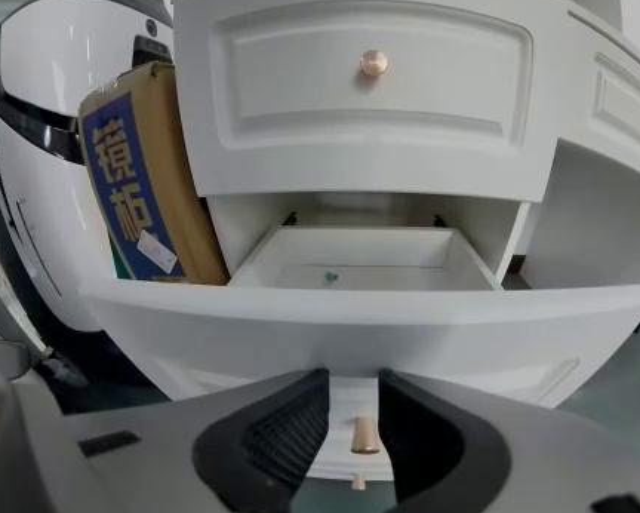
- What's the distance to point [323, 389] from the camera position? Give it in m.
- about 0.096 m
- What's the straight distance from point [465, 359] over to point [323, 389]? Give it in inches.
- about 2.8 in
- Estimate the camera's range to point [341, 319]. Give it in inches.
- about 3.7 in
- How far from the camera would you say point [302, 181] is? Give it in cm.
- about 21.1 cm
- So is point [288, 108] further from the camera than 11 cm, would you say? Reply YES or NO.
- YES
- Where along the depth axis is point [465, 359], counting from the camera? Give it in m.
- about 0.090 m
